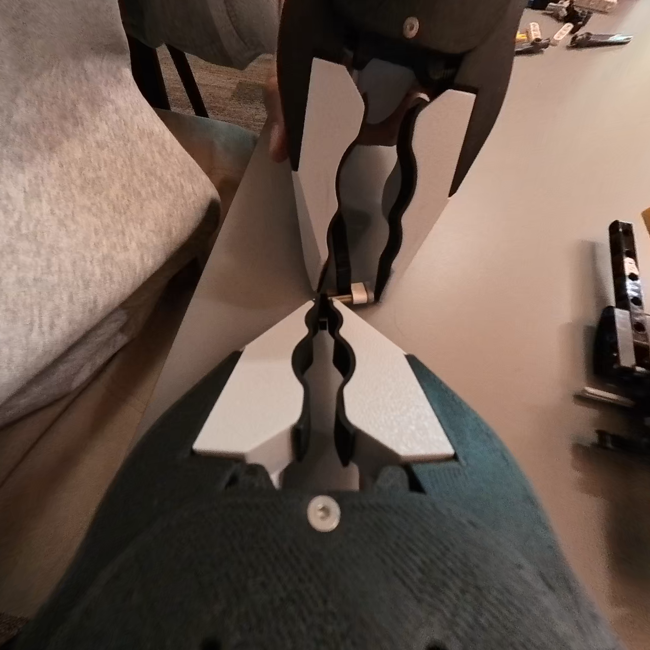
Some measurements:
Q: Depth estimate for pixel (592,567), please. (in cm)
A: approximately 12.7 cm
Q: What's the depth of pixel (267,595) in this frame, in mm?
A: approximately 41 mm
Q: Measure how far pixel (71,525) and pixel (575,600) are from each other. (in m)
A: approximately 0.229 m
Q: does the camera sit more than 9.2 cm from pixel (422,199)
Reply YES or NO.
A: YES
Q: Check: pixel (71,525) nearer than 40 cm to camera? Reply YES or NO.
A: YES
